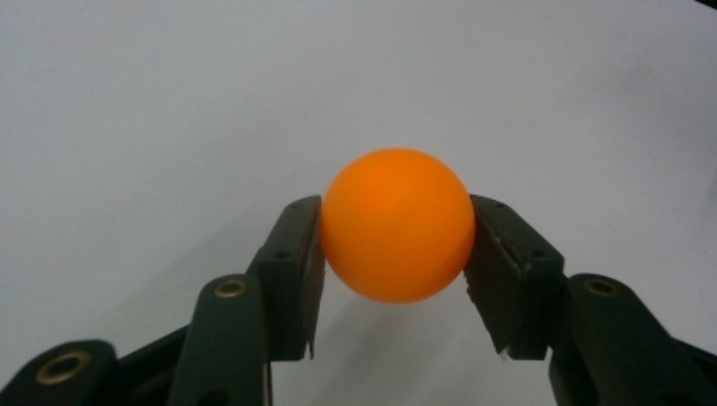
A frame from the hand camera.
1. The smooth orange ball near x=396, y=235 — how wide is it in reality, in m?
0.035 metres.
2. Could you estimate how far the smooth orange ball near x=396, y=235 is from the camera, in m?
0.071 metres.
